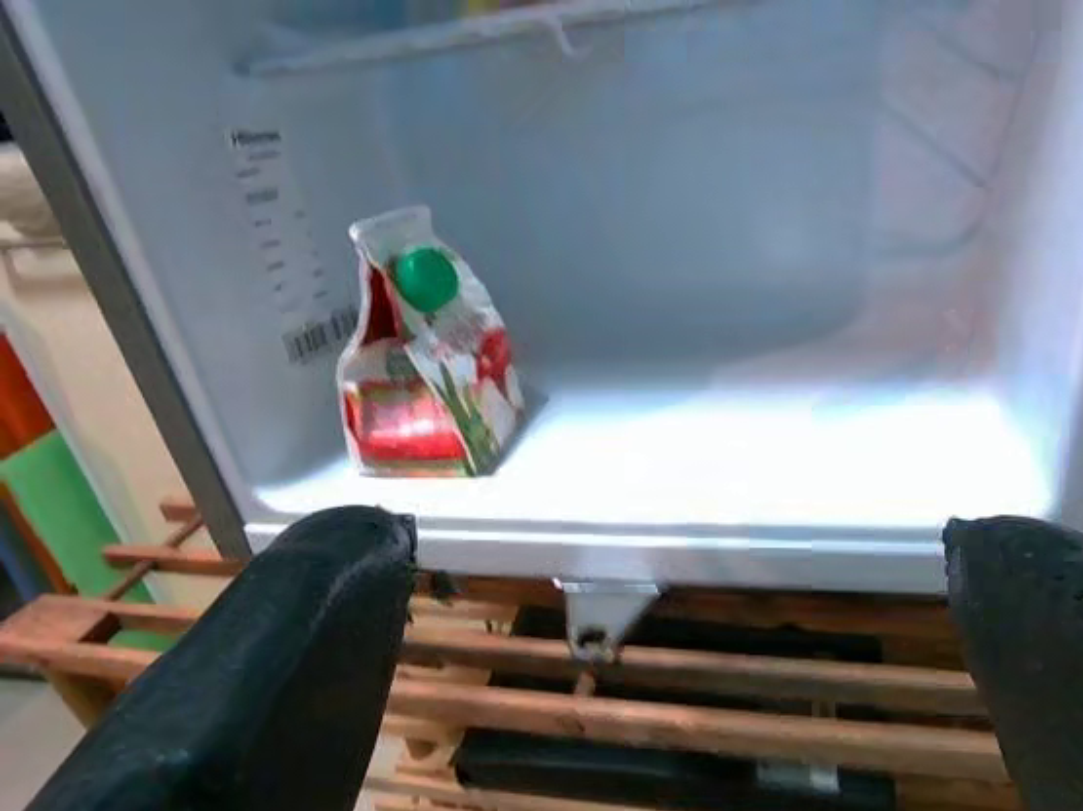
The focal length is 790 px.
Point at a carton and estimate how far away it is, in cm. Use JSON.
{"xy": [420, 353], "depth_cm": 34.9}
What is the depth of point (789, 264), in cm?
45.6
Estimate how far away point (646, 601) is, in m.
0.339
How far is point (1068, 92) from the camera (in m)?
0.258
